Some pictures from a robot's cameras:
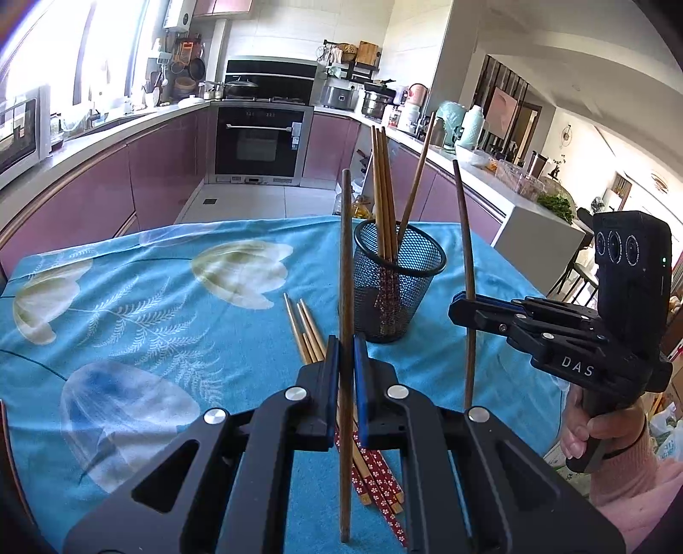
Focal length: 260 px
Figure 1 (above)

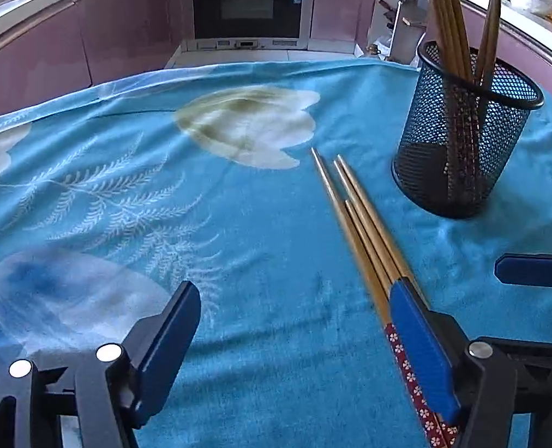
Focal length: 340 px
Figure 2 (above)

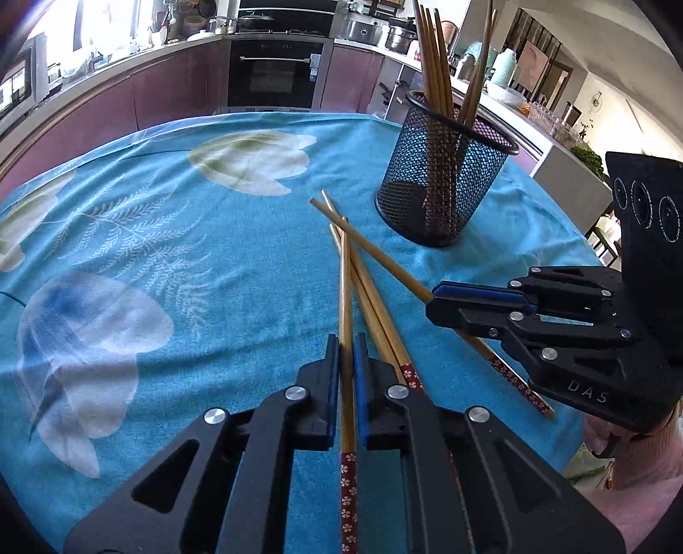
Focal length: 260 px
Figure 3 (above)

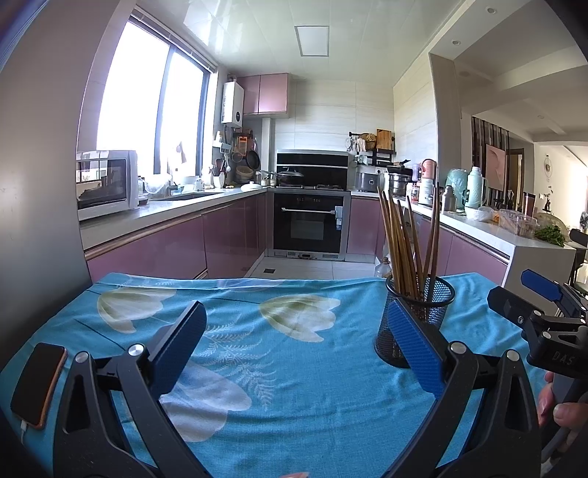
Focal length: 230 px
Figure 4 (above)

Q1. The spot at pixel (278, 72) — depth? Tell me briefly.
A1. Maybe 229.5 centimetres.

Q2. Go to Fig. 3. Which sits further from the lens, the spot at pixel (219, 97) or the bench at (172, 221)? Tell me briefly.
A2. The spot at pixel (219, 97) sits farther back.

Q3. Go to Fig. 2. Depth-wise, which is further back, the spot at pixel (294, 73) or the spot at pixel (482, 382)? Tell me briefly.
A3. I'd go with the spot at pixel (294, 73).

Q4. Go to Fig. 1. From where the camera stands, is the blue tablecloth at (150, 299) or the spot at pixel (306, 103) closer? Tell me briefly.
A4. That would be the blue tablecloth at (150, 299).

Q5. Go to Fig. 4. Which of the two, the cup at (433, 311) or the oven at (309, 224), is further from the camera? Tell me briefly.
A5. I'd go with the oven.

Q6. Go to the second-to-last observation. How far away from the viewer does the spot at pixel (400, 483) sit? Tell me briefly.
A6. 9.4 centimetres or so.

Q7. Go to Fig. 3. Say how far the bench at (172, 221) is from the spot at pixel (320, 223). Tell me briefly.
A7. About 11.1 centimetres.

